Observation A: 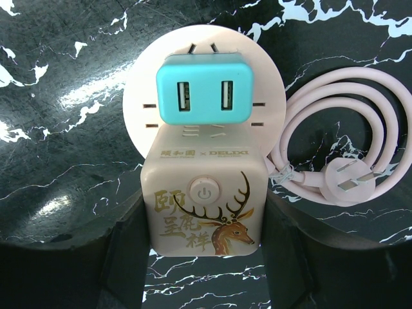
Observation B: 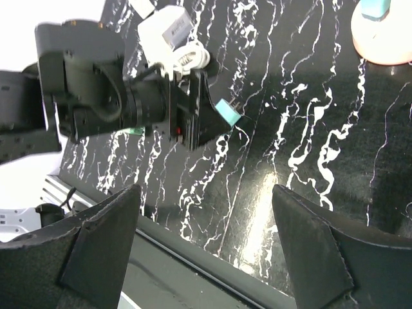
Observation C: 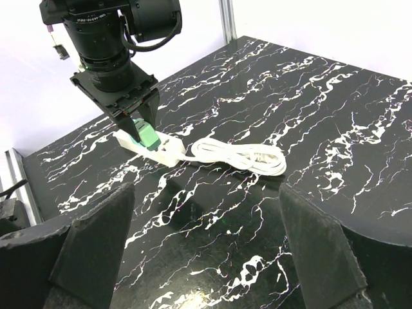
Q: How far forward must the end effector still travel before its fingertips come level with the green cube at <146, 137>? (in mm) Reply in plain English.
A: To be level with the green cube at <146, 137>, the gripper must still advance 208 mm.
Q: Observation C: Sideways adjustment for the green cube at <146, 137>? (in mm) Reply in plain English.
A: Relative to the jaws, the side-to-side position of the green cube at <146, 137> is 98 mm to the left.
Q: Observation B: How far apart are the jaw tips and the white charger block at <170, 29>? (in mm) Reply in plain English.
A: The white charger block at <170, 29> is located 200 mm from the end effector's fingertips.
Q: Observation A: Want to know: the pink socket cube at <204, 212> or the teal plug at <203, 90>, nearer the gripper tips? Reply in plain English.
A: Of the pink socket cube at <204, 212> and the teal plug at <203, 90>, the one closer to the gripper's fingertips is the pink socket cube.
